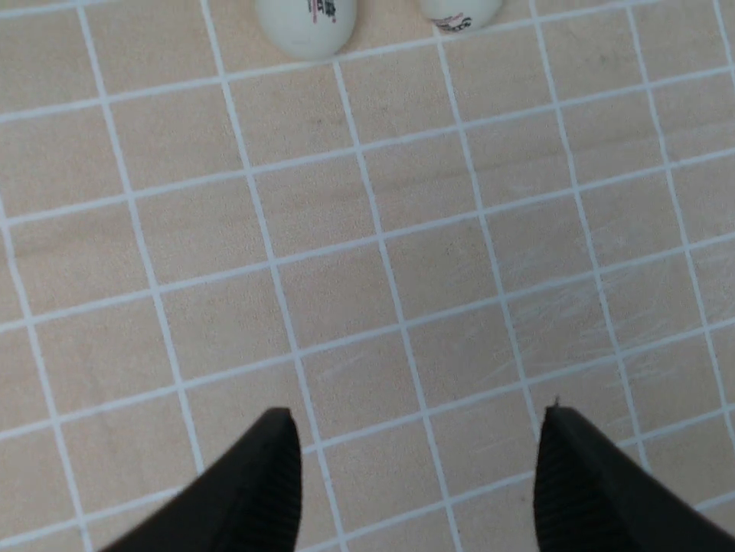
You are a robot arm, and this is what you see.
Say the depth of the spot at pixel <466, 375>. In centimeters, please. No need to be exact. It's 31 cm away.
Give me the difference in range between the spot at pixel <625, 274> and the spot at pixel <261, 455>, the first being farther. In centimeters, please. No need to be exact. Just about 22 cm.
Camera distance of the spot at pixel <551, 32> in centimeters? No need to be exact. That's 32 cm.
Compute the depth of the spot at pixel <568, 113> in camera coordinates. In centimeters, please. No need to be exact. Looks like 32 cm.
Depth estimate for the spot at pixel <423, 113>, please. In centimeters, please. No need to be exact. Somewhere near 31 cm.
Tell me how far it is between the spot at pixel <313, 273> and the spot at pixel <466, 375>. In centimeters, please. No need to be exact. It's about 8 cm.
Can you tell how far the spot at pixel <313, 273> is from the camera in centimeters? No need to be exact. The camera is 30 cm from the spot at pixel <313, 273>.
